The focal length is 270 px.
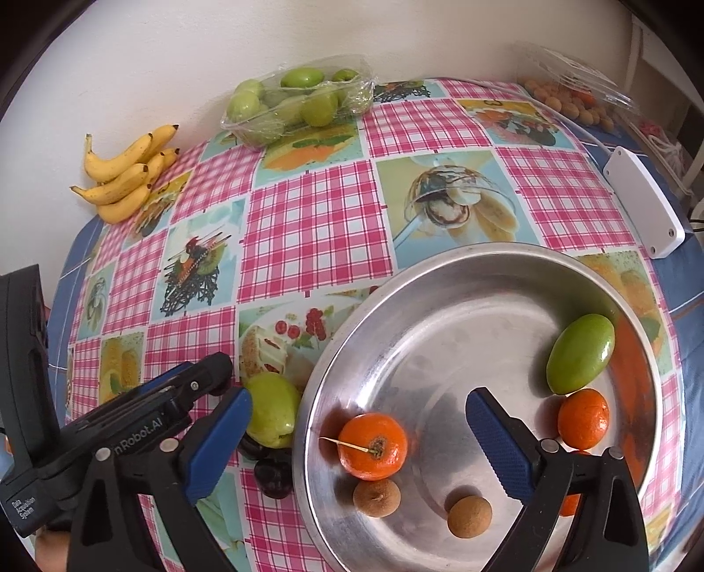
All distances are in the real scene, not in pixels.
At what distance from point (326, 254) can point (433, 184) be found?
109 mm

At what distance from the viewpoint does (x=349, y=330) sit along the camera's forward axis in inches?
5.58

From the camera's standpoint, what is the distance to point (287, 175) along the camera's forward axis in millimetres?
242

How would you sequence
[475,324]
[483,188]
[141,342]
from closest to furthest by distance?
[475,324] → [483,188] → [141,342]

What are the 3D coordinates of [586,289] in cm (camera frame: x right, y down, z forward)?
(14.6, -1.3, 12.6)

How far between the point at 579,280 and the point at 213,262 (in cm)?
29.3

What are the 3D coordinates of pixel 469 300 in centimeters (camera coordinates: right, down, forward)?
(7.0, -0.6, 15.9)

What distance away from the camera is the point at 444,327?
16.2 centimetres

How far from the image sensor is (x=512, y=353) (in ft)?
0.49

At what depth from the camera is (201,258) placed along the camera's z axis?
232 mm

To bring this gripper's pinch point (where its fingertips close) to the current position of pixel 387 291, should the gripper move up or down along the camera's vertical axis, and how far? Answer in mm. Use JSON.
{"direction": "up", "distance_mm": 46}

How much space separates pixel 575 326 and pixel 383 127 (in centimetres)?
26.2

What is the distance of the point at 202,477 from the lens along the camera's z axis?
0.06 m

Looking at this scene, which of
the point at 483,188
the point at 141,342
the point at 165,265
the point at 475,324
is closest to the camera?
the point at 475,324

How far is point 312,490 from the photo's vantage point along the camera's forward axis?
0.12m

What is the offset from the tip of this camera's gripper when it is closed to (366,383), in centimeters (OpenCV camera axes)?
(0.4, 0.6, 2.5)

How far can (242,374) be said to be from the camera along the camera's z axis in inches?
7.15

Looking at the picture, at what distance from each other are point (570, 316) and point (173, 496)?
217mm

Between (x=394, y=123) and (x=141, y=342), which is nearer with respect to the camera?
(x=141, y=342)

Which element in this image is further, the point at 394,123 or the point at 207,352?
the point at 394,123

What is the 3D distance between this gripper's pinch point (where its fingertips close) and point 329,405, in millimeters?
23

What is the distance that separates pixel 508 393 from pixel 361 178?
0.678 ft

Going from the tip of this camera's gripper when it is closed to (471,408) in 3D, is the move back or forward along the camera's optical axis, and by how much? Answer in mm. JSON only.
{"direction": "back", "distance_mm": 24}

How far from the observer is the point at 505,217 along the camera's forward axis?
183 mm

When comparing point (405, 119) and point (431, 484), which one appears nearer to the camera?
point (431, 484)

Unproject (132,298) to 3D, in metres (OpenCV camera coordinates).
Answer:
(-0.271, -0.014, 0.243)

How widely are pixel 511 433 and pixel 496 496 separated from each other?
92 mm
